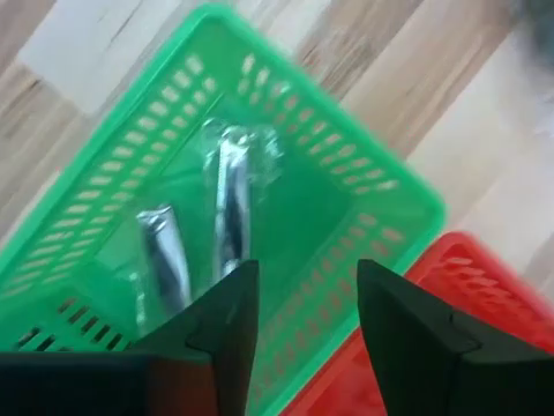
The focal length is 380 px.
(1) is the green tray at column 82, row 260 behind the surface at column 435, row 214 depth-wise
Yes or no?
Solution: yes
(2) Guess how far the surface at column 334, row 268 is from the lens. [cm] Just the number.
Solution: 17.2
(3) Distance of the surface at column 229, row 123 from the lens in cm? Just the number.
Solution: 17.8
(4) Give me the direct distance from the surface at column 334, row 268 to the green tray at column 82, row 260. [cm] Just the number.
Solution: 11.6
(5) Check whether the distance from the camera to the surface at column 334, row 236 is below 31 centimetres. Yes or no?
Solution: yes
